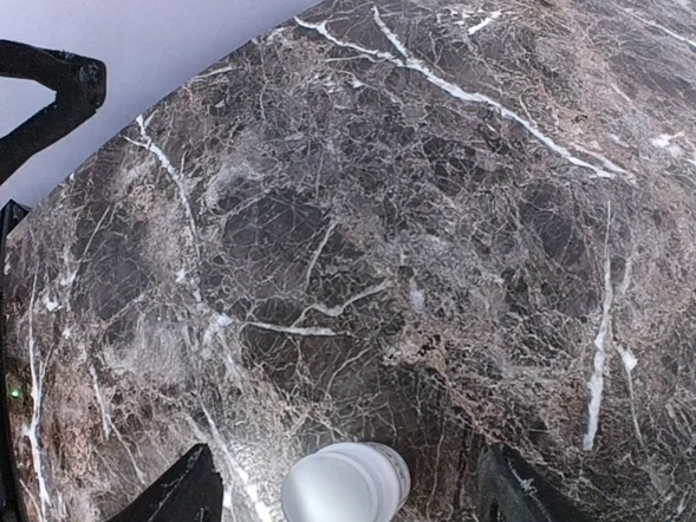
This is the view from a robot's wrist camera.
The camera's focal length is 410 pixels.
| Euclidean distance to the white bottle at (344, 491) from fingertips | 0.4 in |
